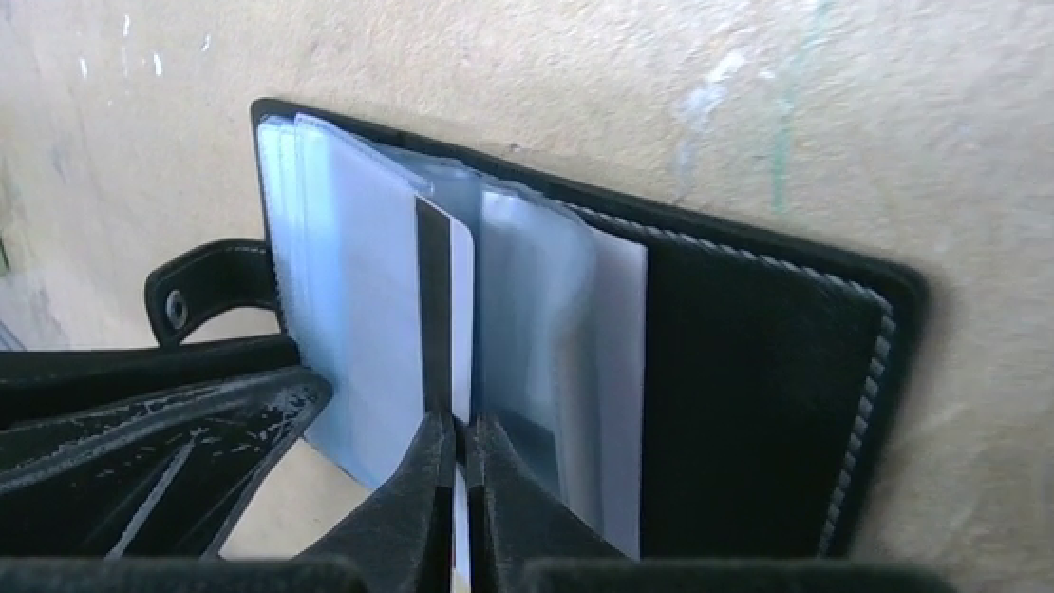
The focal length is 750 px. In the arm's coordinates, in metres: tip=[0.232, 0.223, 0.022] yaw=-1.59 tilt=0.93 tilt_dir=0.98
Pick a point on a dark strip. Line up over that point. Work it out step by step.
Dark strip: at (432, 223)
Spot straight below the gripper: (509, 403)
Gap right in the picture ≈ -0.007 m
Gap up in the picture ≈ 0.040 m
Picture right, in the arm's axes = (cos(yaw), sin(yaw)) = (cos(-1.59), sin(-1.59)) = (-0.019, -1.000)
Picture up, in the arm's axes = (-sin(yaw), cos(yaw)) = (1.000, -0.019)
Move = gap right × picture right + gap up × picture up = -0.007 × (-0.019, -1.000) + 0.040 × (1.000, -0.019) = (0.040, 0.006) m
Goal = tip + move = (0.232, 0.223) + (0.040, 0.006) = (0.272, 0.229) m
Length of the move = √(0.040² + 0.006²) = 0.040 m
Lined up already (within 0.02 m)? 0.040 ≥ 0.02, so no
